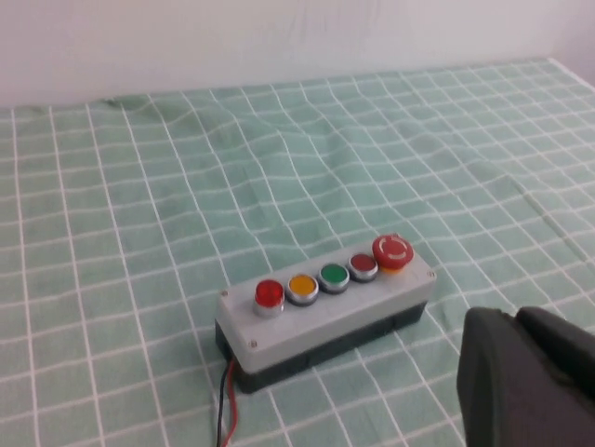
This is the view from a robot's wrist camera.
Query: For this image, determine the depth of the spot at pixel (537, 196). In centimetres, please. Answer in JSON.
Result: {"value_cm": 74.0}
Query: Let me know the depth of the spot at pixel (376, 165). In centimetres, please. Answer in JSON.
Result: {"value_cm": 76.3}
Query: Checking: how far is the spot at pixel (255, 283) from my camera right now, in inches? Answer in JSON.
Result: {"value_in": 20.0}
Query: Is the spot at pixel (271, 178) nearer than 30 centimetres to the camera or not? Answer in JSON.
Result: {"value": false}
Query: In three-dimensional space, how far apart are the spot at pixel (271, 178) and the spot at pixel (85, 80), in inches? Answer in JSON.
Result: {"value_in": 11.9}
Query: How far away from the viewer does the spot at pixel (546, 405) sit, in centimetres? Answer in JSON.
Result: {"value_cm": 8.0}
